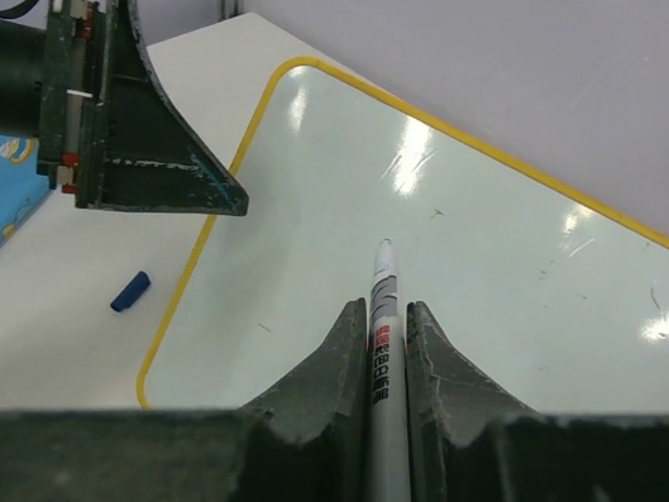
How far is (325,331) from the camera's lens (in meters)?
0.355

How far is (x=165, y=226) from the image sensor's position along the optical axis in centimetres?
56.5

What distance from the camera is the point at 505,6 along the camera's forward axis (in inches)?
25.01

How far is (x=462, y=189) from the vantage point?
31.8 cm

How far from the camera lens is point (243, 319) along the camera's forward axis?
1.230 ft

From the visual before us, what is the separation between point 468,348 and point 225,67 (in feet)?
1.951

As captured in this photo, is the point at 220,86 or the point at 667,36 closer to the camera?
the point at 667,36

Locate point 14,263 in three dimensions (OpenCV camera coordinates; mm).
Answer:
(-280, 11, 514)

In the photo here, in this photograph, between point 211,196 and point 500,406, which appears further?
point 211,196

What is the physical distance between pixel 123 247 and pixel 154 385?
18.5cm

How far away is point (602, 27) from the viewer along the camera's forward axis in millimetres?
576

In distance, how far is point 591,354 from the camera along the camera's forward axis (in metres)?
0.298

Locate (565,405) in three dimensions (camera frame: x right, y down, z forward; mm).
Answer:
(134, 90, 304)

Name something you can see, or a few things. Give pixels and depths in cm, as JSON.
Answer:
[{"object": "grey marker", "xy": [383, 276], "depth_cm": 16.8}]

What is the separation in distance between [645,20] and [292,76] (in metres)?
0.430

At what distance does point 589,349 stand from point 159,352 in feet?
0.939

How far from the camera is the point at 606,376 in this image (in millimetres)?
296

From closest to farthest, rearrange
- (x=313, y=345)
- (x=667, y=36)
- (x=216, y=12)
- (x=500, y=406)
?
1. (x=500, y=406)
2. (x=313, y=345)
3. (x=667, y=36)
4. (x=216, y=12)
